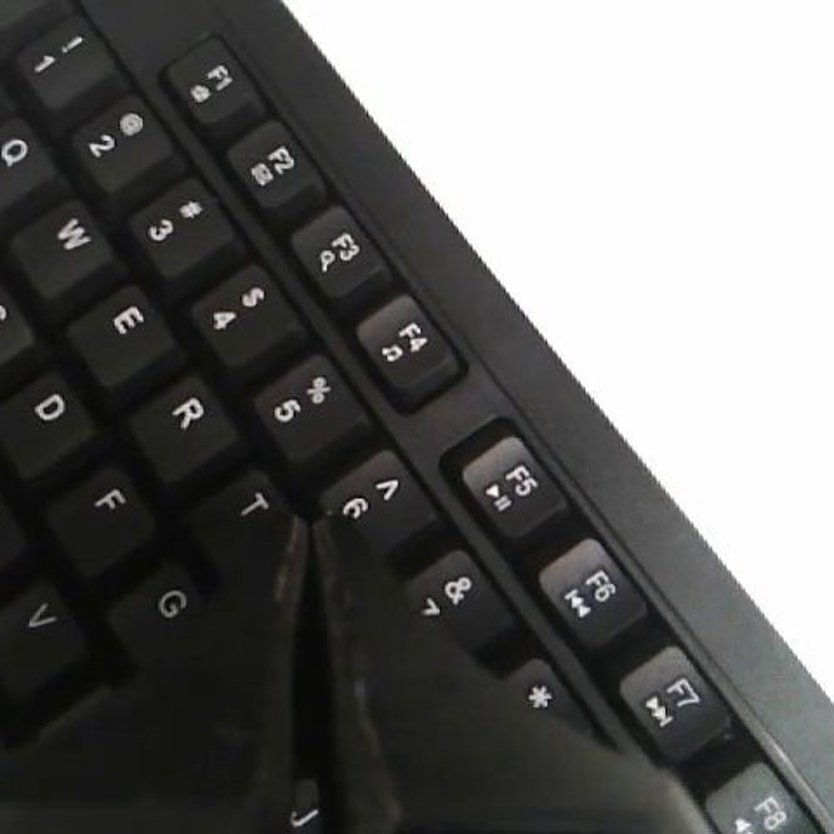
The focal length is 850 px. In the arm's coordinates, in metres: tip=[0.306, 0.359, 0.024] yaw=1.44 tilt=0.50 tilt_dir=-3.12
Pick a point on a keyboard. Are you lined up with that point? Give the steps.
Keyboard: at (56, 313)
Where the gripper would land: (312, 608)
Error right in the picture: about -0.045 m
Error up in the picture: about 0.048 m
Picture right, in the arm's axes = (cos(yaw), sin(yaw)) = (cos(1.44), sin(1.44)) = (0.130, 0.991)
Picture up, in the arm's axes = (-sin(yaw), cos(yaw)) = (-0.991, 0.130)
Move = error right * picture right + error up * picture up = -0.045 * (0.130, 0.991) + 0.048 * (-0.991, 0.130) = (-0.053, -0.038) m
New position = tip + move = (0.306, 0.359) + (-0.053, -0.038) = (0.253, 0.321) m
Distance to move = sqrt((-0.053)^2 + (-0.038)^2) = 0.065 m
Lined up (within 0.02 m)? 0.065 >= 0.02, so no
